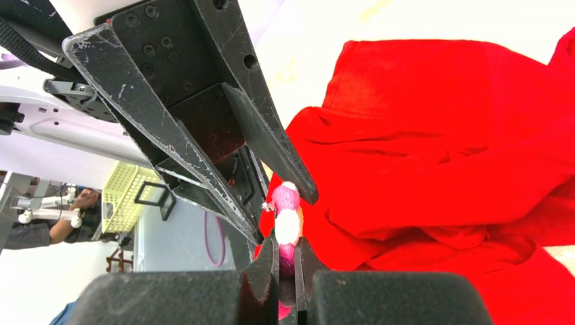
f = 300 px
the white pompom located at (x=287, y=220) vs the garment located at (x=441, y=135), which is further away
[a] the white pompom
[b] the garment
[b]
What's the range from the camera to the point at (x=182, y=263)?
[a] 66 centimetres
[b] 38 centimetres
[a]
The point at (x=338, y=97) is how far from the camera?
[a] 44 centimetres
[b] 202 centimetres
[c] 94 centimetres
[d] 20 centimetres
[a]
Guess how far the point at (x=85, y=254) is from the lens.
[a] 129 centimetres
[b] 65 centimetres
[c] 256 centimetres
[c]
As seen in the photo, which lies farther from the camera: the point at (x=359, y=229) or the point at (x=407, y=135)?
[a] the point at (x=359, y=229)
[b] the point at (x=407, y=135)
[b]
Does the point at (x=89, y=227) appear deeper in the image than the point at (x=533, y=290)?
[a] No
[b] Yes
[b]
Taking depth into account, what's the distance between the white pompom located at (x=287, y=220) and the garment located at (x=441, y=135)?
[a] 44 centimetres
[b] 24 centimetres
[b]
